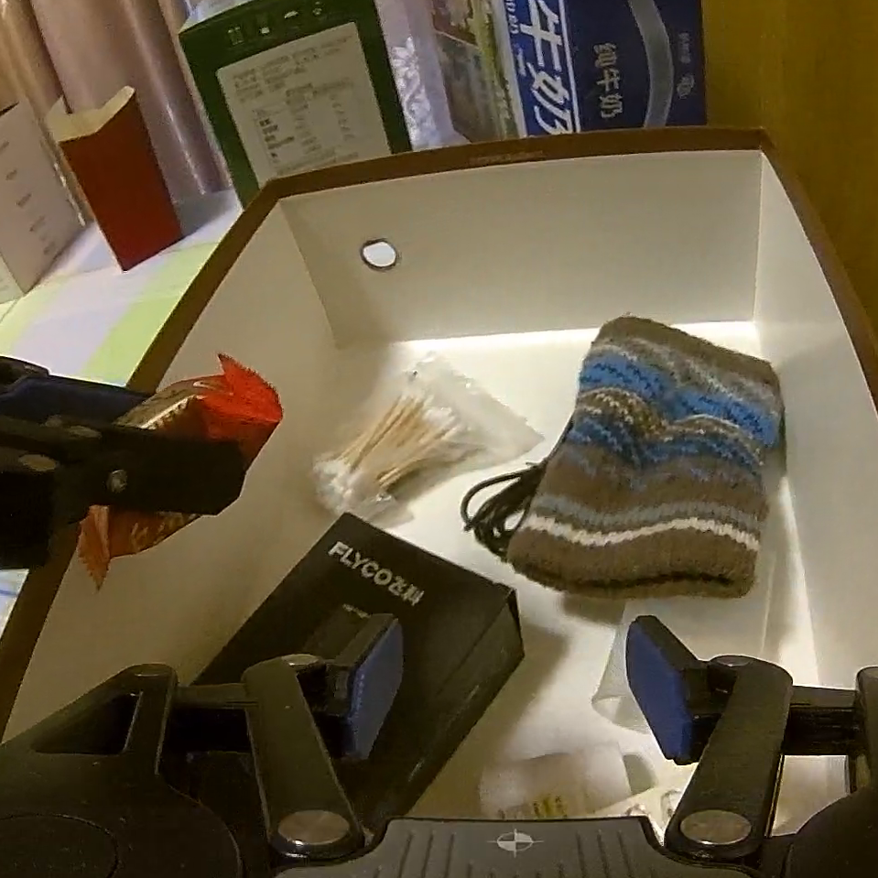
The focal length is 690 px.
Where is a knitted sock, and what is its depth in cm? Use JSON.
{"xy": [650, 495], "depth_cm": 23.9}
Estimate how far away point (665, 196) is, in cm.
29.9
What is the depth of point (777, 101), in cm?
48.1
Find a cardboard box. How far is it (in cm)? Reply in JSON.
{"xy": [284, 48], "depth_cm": 34.9}
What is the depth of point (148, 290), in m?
0.504
